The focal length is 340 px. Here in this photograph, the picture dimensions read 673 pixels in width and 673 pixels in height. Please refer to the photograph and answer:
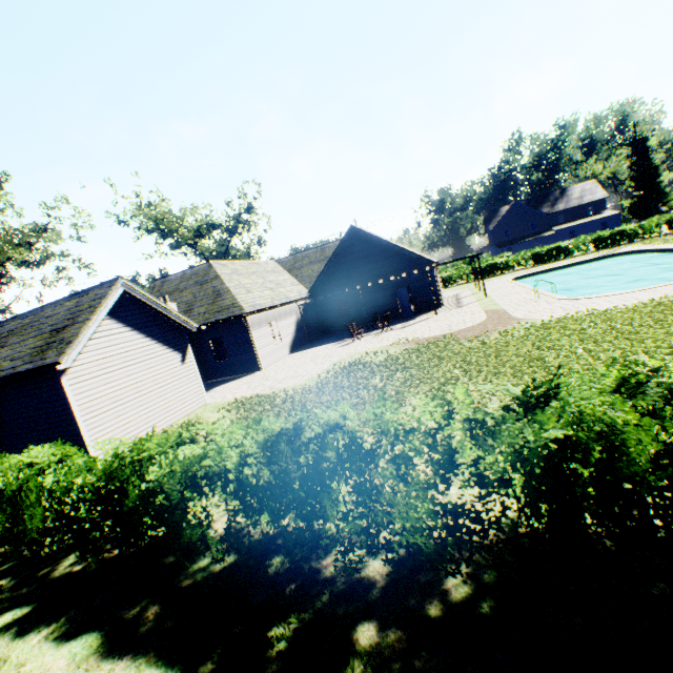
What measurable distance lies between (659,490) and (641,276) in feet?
115

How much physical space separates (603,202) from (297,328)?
72.1 m

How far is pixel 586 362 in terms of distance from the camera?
325 inches

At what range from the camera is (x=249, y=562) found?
441 cm

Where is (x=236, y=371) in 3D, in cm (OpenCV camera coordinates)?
(-604, 212, 2025)

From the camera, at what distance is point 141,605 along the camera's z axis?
4.39m

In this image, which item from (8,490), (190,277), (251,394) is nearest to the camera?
(8,490)

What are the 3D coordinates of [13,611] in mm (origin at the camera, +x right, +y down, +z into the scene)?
(-4655, 3958, 4844)

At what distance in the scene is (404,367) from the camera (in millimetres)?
12297

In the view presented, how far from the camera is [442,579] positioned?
12.1 feet

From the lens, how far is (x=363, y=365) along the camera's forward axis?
1413cm

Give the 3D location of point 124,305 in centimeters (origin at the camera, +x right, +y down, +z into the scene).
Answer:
(-776, -114, 1233)

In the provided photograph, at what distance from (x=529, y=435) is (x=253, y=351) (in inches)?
698

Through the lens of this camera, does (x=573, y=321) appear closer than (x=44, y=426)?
No

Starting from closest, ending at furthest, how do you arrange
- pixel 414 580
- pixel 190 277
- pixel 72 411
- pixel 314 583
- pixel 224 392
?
pixel 414 580, pixel 314 583, pixel 72 411, pixel 224 392, pixel 190 277

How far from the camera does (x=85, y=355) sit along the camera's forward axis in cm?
1072

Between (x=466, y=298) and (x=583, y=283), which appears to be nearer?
(x=466, y=298)

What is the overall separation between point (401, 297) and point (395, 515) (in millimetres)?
23274

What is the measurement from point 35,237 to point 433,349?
2979 cm

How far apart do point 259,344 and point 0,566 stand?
1421 cm

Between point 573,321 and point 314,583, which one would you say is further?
point 573,321

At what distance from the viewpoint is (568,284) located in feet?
105

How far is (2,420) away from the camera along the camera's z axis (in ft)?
37.3
